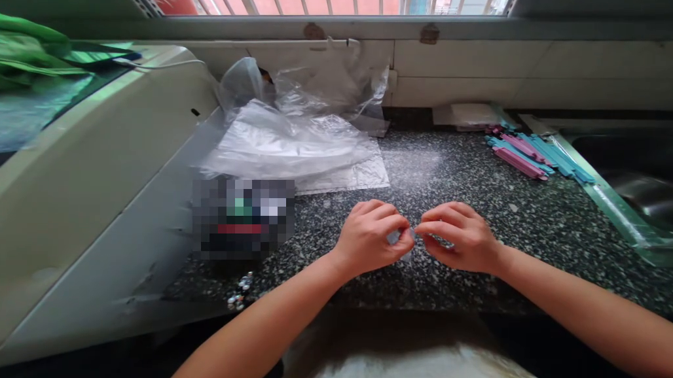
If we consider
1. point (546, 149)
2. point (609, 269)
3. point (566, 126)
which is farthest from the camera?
point (566, 126)

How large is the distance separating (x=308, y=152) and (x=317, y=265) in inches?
9.38

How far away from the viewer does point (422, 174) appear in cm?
38.6

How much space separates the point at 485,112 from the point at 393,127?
23.7cm

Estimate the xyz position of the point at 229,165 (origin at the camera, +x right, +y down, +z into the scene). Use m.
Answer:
(-0.191, -0.058, 0.429)

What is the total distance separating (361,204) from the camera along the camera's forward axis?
0.269 meters

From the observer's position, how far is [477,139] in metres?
0.425

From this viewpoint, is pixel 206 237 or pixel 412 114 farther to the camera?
pixel 412 114

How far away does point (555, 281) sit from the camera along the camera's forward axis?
192mm

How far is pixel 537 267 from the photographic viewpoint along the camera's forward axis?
0.204 meters

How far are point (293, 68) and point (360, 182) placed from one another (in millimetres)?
353

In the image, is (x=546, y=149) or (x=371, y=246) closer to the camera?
(x=371, y=246)

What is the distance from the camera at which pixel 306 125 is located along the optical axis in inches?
18.63

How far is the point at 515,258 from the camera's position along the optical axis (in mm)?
211

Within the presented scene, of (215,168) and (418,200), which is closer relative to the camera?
(418,200)

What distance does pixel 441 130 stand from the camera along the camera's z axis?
0.461 metres

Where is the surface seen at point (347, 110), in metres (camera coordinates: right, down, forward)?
(0.028, -0.261, 0.506)

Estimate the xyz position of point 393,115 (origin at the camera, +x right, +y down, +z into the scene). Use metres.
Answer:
(0.155, -0.269, 0.533)

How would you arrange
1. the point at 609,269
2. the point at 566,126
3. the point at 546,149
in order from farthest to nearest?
the point at 566,126
the point at 546,149
the point at 609,269

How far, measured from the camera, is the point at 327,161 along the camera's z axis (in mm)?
444

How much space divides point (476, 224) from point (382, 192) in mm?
188

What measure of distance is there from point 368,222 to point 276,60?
520 millimetres

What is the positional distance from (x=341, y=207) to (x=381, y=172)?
124 millimetres
